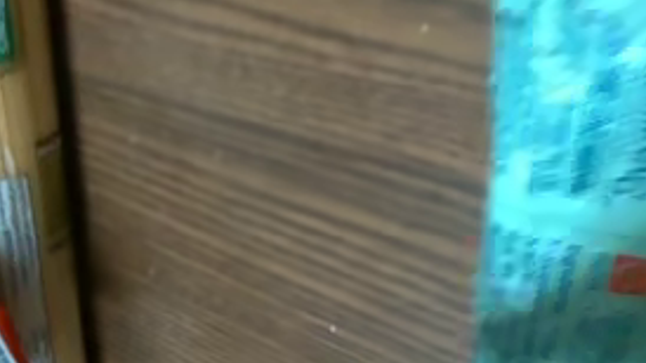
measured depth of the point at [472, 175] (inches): 5
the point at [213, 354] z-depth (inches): 8
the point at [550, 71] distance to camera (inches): 3
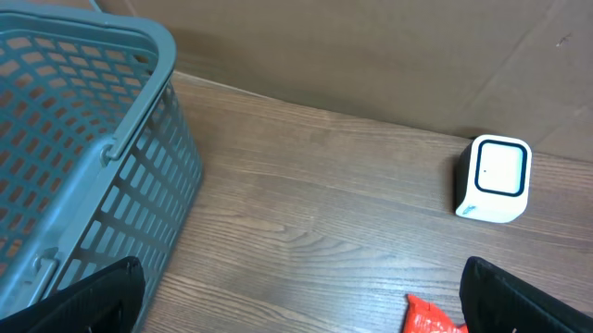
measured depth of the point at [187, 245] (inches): 20
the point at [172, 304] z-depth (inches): 18
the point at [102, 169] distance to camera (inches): 11
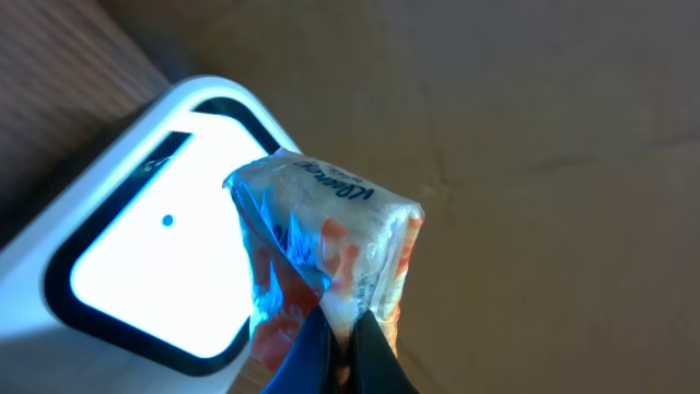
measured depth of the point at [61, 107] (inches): 6
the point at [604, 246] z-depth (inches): 9
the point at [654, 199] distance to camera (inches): 8
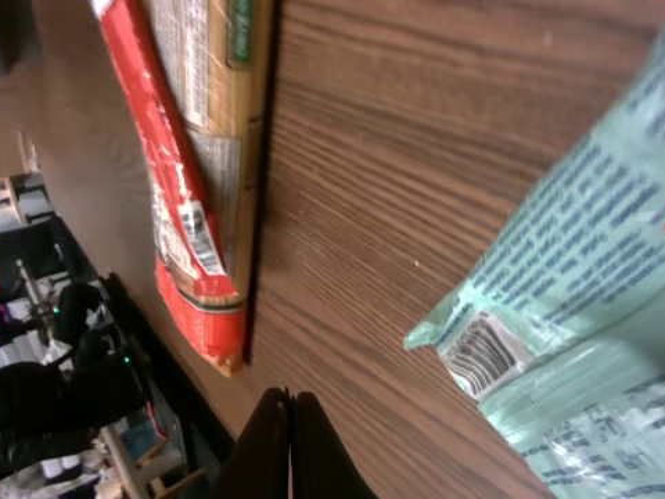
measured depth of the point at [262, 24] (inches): 6
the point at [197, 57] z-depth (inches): 6
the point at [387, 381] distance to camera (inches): 7
